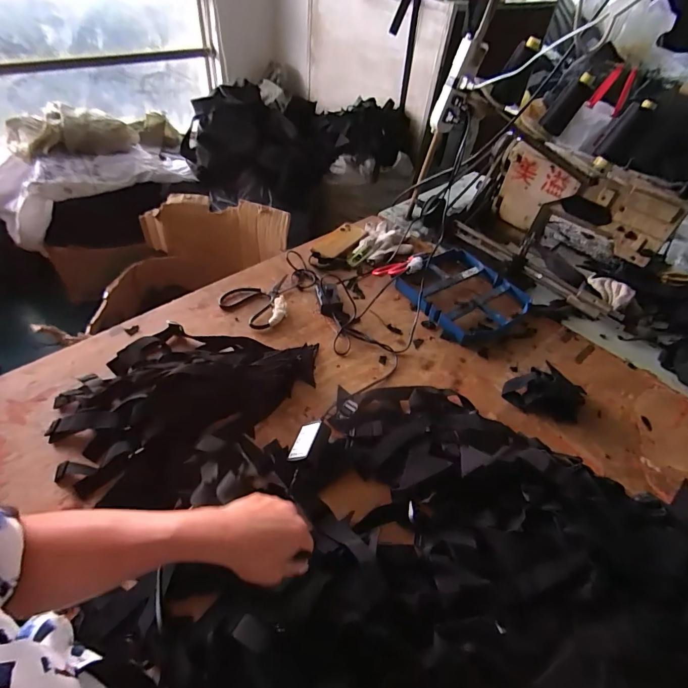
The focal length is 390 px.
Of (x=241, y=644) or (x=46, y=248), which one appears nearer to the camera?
(x=241, y=644)

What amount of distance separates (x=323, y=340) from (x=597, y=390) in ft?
1.729

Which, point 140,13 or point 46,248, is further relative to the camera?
point 140,13

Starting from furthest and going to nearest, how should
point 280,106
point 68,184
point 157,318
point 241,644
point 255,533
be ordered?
point 280,106, point 68,184, point 157,318, point 241,644, point 255,533

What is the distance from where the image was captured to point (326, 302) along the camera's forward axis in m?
0.800

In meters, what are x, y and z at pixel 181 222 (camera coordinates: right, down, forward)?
(-0.532, -0.398, 1.278)

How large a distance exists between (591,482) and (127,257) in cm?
156.2

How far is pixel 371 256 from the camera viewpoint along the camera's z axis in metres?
0.923

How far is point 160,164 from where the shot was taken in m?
1.512

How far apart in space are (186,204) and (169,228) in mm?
102

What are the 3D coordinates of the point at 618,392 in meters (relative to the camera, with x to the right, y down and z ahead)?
(0.520, 0.091, 0.739)

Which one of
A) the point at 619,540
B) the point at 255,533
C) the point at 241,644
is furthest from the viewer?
the point at 619,540

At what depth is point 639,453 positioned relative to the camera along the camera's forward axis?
0.651 m

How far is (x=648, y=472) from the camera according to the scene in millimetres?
637

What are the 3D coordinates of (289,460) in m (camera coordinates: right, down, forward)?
(-0.080, 0.169, 0.567)

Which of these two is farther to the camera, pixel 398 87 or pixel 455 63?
pixel 398 87

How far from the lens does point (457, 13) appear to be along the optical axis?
51.86 inches

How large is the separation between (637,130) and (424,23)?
96.9 centimetres

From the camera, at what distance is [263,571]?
347 mm

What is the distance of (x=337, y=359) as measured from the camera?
73.4cm

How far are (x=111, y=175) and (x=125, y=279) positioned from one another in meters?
0.393

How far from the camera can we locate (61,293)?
1.662m

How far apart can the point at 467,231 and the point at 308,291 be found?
0.460 m
